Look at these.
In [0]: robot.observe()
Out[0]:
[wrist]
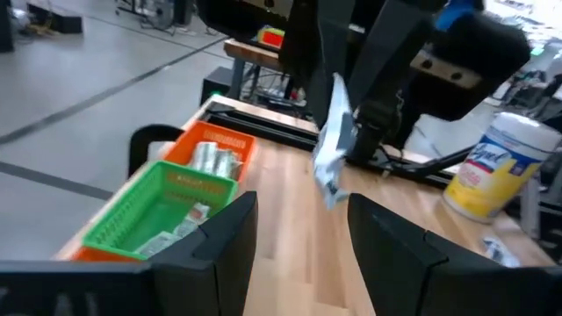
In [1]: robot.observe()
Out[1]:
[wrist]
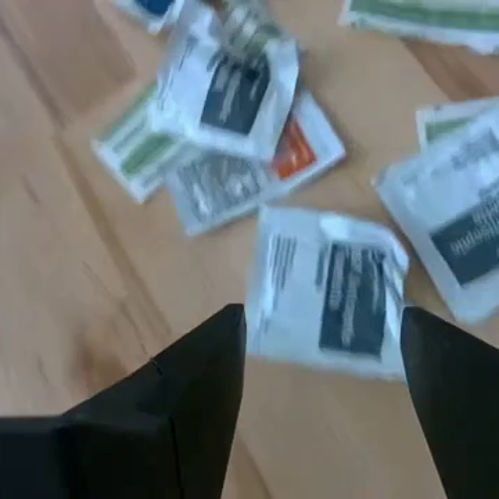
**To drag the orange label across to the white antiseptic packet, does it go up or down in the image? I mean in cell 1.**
Down.

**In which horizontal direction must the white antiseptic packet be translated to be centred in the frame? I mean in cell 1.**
Left.

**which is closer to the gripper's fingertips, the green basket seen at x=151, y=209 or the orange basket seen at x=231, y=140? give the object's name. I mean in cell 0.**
The green basket.

